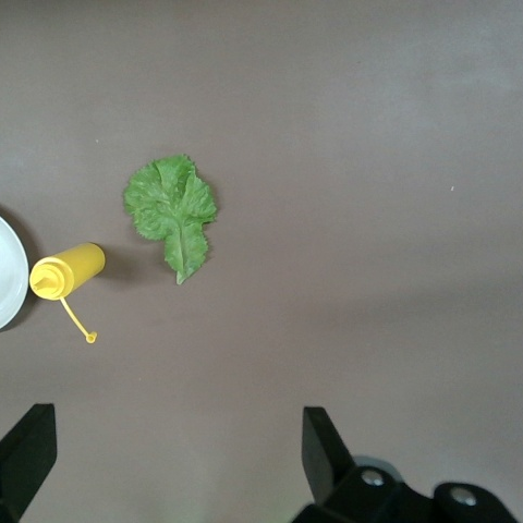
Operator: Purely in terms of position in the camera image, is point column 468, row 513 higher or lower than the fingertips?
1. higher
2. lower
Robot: 2
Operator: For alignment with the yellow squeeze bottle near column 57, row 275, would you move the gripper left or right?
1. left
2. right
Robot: 1
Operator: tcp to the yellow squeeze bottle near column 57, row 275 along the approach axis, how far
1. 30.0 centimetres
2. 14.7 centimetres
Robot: 1
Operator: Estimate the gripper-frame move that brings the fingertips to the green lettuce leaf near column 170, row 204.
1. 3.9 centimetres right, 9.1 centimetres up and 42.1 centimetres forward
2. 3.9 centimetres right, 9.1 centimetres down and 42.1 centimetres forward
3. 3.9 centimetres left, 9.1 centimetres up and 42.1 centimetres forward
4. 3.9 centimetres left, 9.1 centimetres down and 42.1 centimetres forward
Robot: 3
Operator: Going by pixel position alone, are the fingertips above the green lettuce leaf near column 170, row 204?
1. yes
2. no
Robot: 2
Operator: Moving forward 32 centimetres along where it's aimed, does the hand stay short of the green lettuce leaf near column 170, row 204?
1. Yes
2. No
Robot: 1
